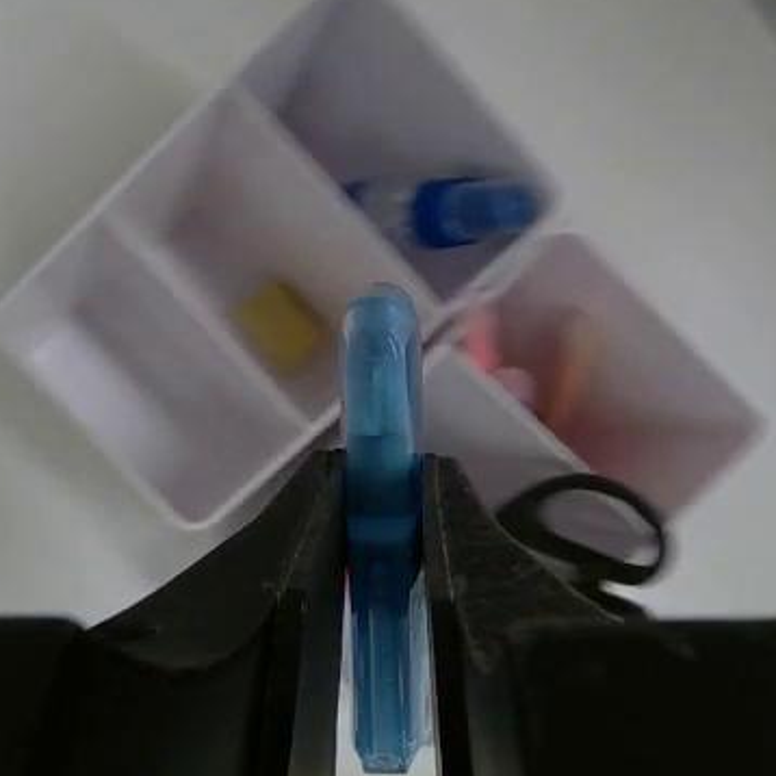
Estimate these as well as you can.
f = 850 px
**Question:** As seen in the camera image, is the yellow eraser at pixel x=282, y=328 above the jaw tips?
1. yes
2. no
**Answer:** 1. yes

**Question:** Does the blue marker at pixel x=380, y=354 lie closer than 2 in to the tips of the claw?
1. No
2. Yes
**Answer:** 2. Yes

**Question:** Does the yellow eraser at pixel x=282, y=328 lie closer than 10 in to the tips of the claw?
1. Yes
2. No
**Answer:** 1. Yes

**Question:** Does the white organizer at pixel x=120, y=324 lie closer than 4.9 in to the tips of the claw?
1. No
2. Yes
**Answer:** 1. No

